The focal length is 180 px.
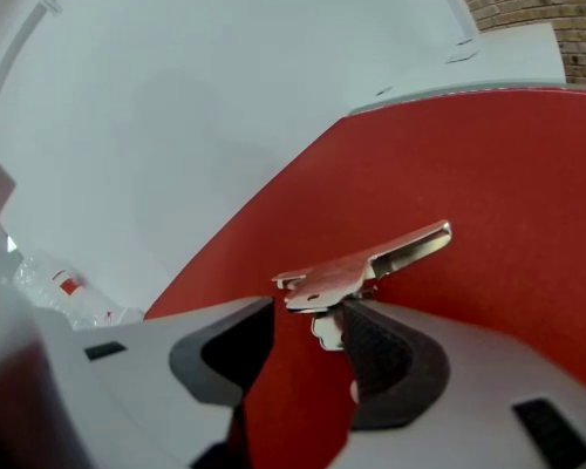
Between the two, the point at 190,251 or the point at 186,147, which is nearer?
the point at 186,147

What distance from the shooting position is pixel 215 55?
1.174 feet

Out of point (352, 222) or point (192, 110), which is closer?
point (352, 222)

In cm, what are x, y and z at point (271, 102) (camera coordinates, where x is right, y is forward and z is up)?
(-7.3, 46.8, 41.3)

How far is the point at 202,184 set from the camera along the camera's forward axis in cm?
52.6

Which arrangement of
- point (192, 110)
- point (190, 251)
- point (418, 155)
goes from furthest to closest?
point (190, 251) → point (192, 110) → point (418, 155)

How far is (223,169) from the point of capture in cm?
52.5

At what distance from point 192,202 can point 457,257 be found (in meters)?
0.641

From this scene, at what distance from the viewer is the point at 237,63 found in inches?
15.23

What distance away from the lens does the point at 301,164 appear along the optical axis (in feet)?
1.543

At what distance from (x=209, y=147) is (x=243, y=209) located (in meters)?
0.226

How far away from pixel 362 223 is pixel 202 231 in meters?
0.565

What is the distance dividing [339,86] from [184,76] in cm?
51.6

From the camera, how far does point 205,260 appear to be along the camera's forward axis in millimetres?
489

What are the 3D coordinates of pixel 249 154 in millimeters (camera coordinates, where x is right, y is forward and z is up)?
(-144, 525, 255)

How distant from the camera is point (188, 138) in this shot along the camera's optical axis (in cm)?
45.5

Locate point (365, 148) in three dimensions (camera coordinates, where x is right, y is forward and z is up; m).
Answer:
(0.135, 0.292, 0.160)

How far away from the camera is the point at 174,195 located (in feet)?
1.682

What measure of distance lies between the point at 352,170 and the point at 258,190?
38.4cm

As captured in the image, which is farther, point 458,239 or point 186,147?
point 186,147

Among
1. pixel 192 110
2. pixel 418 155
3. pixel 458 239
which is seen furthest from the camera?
pixel 192 110

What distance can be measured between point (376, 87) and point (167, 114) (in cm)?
75.1

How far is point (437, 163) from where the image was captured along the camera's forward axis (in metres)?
0.155
